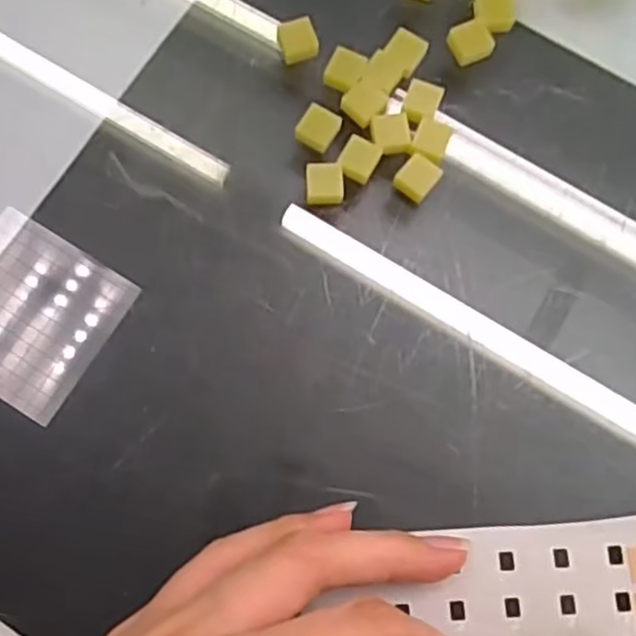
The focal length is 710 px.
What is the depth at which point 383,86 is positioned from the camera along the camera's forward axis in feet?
0.73

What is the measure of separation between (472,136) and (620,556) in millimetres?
845

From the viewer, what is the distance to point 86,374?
7.961ft

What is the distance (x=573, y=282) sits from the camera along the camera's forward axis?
988 mm

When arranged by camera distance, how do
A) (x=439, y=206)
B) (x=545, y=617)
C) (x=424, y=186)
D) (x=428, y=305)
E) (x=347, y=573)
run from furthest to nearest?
1. (x=439, y=206)
2. (x=428, y=305)
3. (x=424, y=186)
4. (x=545, y=617)
5. (x=347, y=573)

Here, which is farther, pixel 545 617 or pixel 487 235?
pixel 487 235

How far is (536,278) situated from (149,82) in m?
0.59

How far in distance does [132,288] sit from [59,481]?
29.13 inches

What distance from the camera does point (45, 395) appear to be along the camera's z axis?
2.35m

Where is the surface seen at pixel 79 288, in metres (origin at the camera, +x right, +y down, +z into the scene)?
(-0.851, -0.106, 2.467)

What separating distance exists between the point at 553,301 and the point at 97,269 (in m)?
1.84

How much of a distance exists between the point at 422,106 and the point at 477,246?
2.663 feet

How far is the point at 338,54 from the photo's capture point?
0.22 metres

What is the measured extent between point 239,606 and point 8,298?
2626mm

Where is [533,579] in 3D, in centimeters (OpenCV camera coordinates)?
(5.7, 7.0, 19.0)

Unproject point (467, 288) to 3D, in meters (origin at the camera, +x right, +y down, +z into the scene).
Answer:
(0.205, -0.038, 1.018)

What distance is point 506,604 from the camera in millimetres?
188

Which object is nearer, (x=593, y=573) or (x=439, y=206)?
(x=593, y=573)

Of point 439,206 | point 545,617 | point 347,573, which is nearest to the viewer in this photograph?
point 347,573

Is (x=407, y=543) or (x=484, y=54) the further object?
(x=484, y=54)

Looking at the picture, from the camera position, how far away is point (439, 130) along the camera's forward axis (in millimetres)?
219

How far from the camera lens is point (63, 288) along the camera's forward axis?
8.074ft

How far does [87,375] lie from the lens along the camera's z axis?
2.43 meters
